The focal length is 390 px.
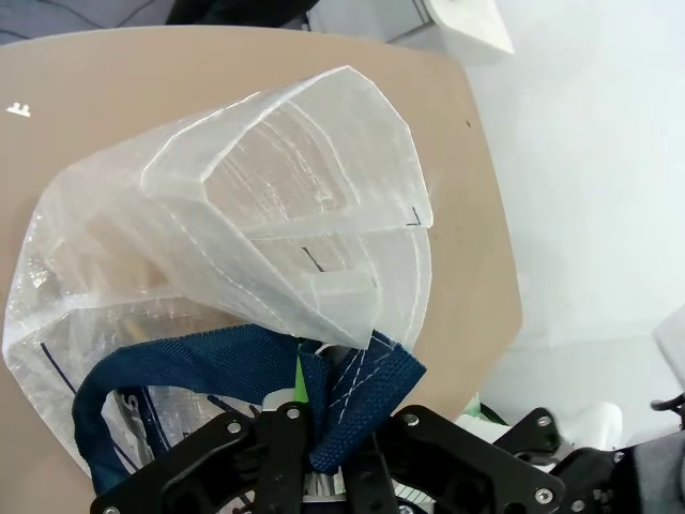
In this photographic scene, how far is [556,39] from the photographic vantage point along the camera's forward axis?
3.093 feet

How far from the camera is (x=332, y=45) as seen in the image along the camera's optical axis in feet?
1.407

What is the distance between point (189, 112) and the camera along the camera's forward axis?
0.301 meters

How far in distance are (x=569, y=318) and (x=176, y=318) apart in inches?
50.63

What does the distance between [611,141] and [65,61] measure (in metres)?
1.283

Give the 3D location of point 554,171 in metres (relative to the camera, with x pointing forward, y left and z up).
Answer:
(1.101, -0.662, 0.340)

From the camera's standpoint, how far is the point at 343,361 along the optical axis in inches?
4.97

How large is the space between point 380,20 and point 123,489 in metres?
1.688

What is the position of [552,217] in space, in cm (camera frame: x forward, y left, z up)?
(115.3, -67.1, 19.5)

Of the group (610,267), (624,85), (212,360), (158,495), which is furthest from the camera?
(610,267)

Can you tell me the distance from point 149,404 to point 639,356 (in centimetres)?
137.5

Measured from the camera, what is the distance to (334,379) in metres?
0.120

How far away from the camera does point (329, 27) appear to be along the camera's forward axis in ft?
4.978

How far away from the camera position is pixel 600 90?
91.2cm

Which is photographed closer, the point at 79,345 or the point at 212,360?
the point at 212,360

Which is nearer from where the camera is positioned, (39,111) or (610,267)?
(39,111)

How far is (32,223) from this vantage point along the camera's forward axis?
20.7 cm

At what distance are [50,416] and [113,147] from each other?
0.690 feet

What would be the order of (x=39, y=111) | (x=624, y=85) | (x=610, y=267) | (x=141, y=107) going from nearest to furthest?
1. (x=39, y=111)
2. (x=141, y=107)
3. (x=624, y=85)
4. (x=610, y=267)

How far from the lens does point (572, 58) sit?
0.934 meters

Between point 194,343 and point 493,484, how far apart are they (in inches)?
4.56

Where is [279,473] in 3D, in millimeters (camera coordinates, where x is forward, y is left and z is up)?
(83, 17, -47)

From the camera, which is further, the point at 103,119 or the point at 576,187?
the point at 576,187
